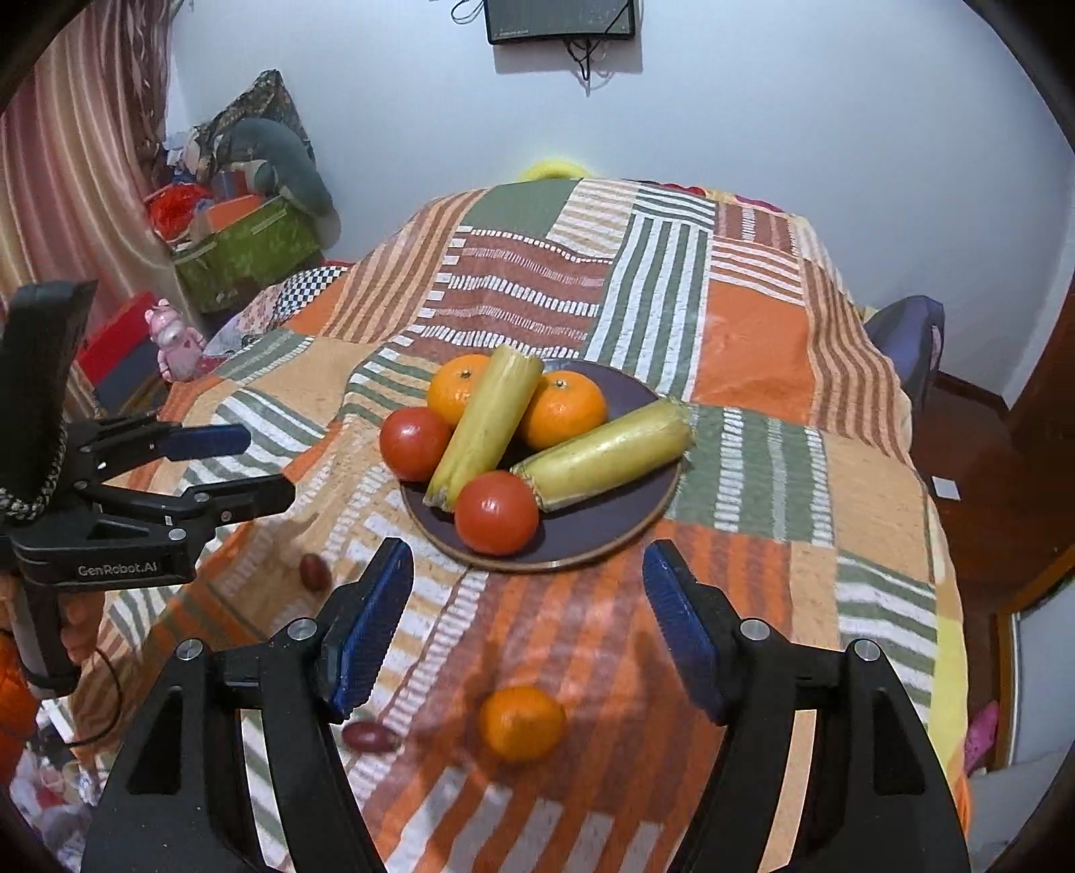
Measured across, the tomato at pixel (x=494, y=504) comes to 4.5 centimetres.
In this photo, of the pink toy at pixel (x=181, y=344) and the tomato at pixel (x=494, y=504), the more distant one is the pink toy.
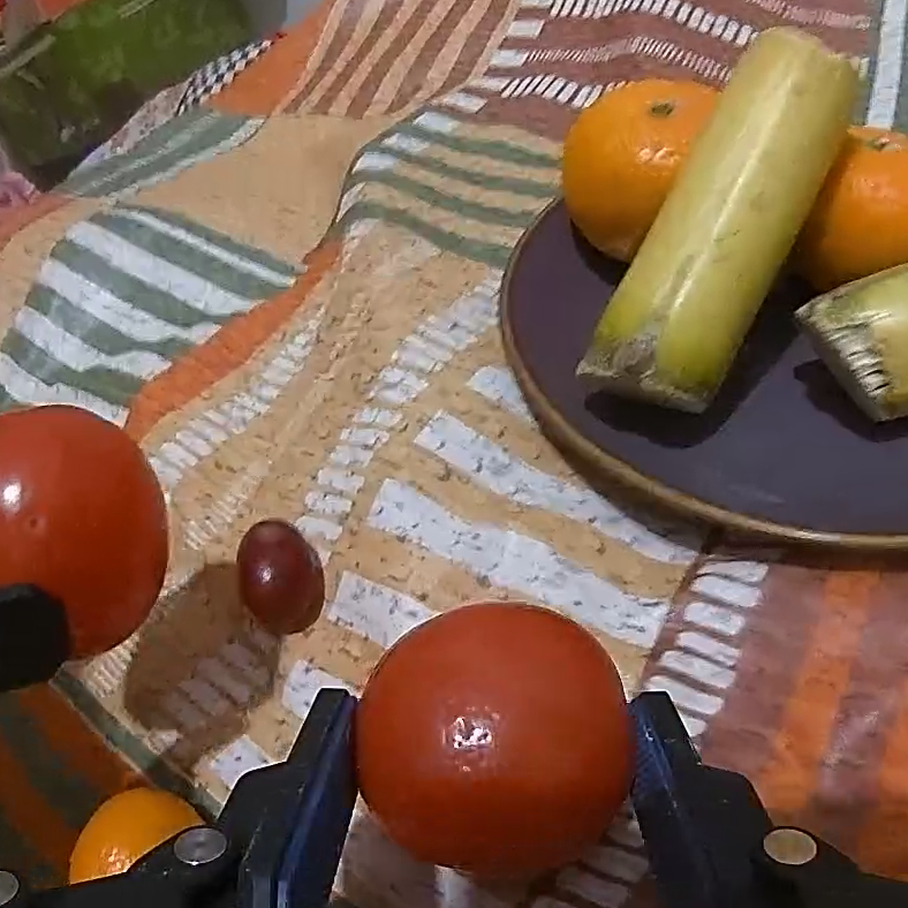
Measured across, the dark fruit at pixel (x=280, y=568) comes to 2.1 centimetres.
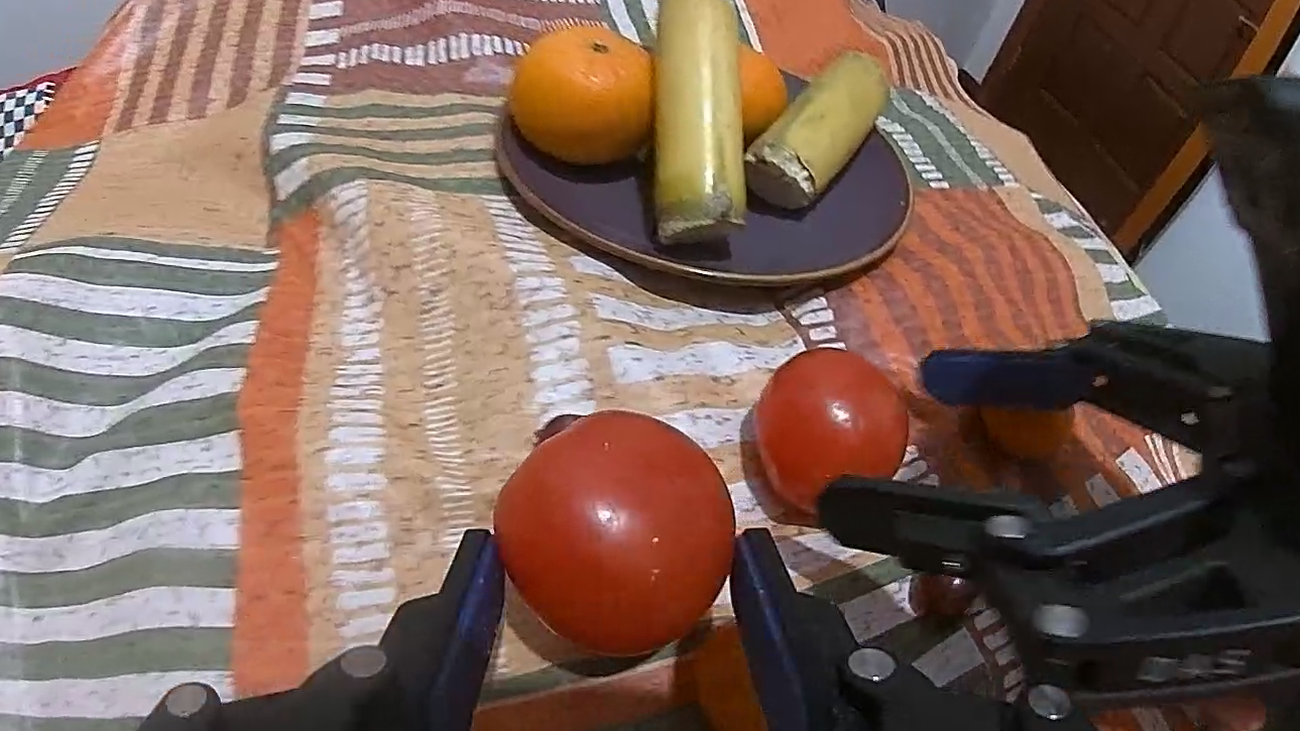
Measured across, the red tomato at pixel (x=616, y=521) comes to 4.3 centimetres.
